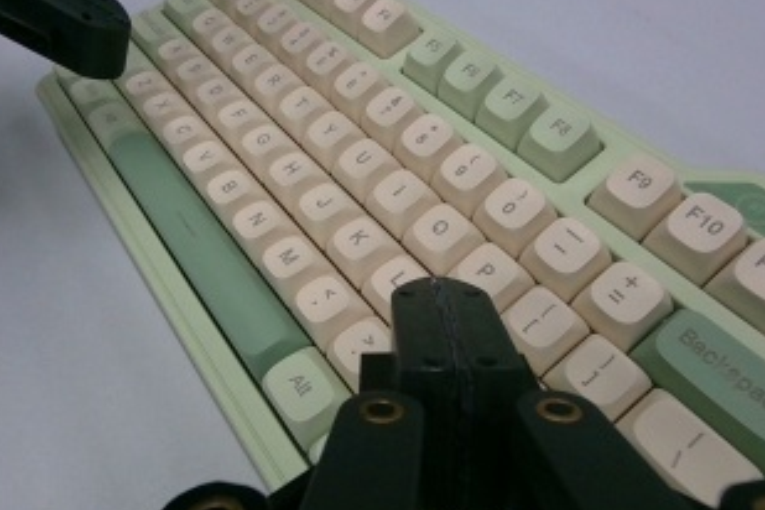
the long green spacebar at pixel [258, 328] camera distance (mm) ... 147
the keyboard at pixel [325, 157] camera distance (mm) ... 177
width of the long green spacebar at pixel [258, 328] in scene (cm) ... 1.8
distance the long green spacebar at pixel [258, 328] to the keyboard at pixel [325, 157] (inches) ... 2.5
